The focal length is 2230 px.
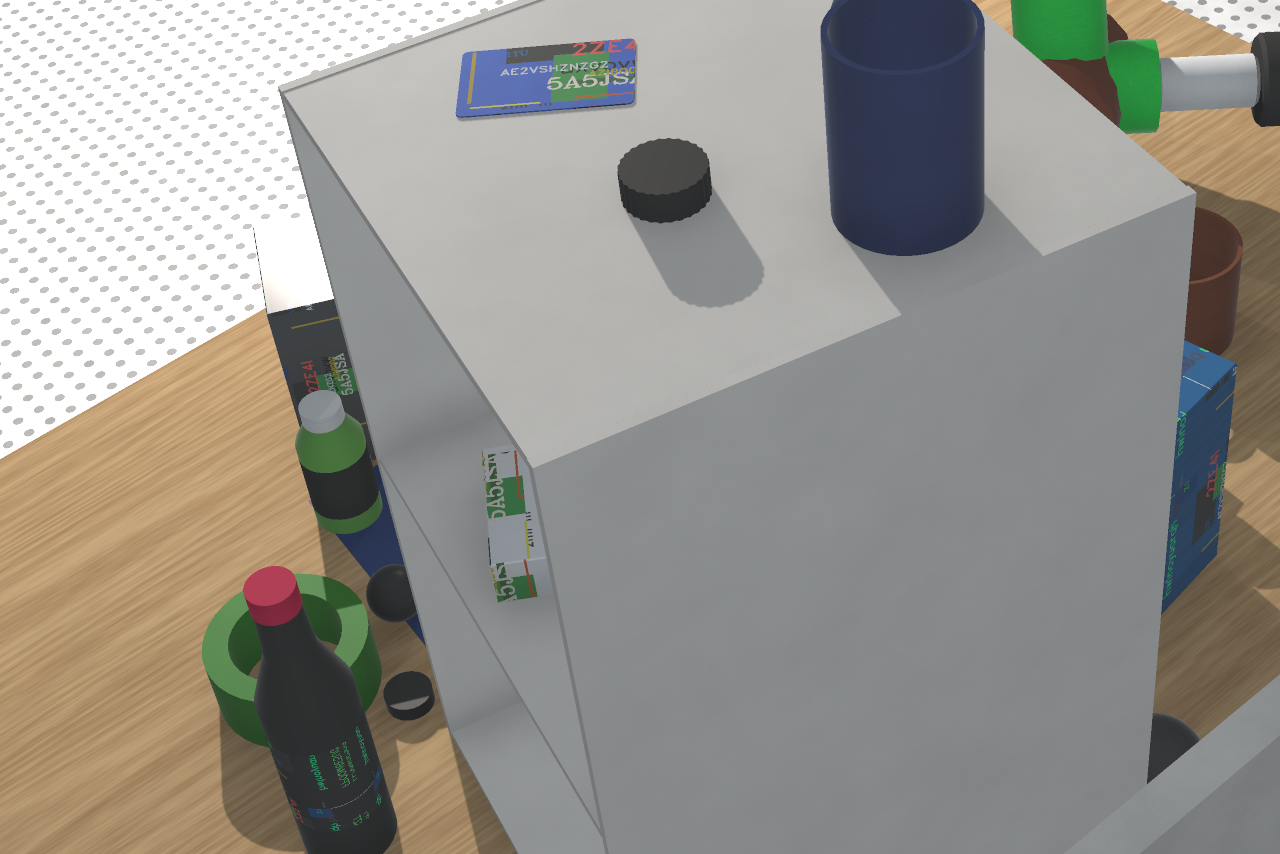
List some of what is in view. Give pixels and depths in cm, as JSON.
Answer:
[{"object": "card", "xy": [546, 78], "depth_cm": 108.1}, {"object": "mug", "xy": [905, 122], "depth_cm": 91.0}]

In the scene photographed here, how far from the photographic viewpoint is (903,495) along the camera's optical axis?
1005 mm

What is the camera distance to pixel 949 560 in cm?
105.0

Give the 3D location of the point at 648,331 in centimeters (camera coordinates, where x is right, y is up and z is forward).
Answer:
(0.4, 4.0, 94.1)

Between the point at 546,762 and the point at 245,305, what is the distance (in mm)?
1464

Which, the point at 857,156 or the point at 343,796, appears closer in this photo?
the point at 857,156

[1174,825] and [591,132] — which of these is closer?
[1174,825]

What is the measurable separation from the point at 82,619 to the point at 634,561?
730 millimetres

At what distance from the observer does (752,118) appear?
1042 millimetres

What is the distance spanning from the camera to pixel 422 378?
4.107 feet

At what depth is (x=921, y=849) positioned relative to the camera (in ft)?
3.920

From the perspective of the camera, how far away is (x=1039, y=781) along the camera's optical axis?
1.207m

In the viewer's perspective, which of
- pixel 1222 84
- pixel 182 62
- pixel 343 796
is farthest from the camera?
pixel 182 62

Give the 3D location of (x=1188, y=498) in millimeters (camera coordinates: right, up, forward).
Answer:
(347, -45, 1409)

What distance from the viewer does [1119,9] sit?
6.431ft

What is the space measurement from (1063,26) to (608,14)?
662mm

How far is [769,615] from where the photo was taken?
3.326 ft

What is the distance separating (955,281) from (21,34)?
260.9cm
